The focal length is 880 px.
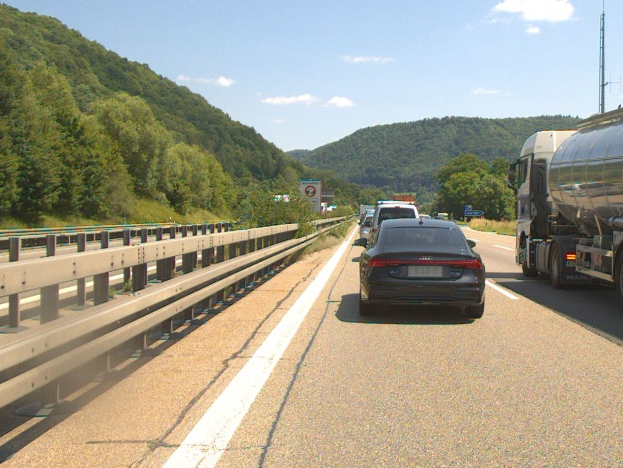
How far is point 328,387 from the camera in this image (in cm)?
773

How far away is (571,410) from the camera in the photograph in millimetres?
6854

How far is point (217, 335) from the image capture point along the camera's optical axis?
36.3 ft

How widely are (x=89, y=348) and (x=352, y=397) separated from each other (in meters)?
2.14

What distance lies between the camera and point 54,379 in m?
5.68

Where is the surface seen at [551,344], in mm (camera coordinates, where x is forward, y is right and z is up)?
(10312, 2846, -1246)

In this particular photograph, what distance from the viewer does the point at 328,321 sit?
12.4 m

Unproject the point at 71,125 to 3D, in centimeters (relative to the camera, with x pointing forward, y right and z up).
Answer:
(7677, -2025, 880)

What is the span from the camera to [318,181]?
57.2m

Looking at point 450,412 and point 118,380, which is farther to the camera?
point 118,380

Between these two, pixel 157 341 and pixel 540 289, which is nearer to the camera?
pixel 157 341

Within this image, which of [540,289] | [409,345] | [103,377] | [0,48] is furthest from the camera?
[0,48]

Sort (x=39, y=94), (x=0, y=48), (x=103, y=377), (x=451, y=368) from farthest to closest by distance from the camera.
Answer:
(x=39, y=94) → (x=0, y=48) → (x=451, y=368) → (x=103, y=377)

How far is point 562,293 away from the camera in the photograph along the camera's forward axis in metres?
17.7

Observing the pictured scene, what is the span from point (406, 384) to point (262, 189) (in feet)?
69.8

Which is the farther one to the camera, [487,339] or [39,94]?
[39,94]

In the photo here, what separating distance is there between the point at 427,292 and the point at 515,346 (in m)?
2.00

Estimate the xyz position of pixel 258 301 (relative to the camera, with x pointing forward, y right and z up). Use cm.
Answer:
(1527, -90, -109)

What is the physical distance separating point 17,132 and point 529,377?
185ft

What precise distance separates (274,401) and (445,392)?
1486 mm

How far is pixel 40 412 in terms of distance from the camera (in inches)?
266

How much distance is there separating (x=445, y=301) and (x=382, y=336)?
1.47m

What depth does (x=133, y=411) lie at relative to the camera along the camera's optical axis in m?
6.84
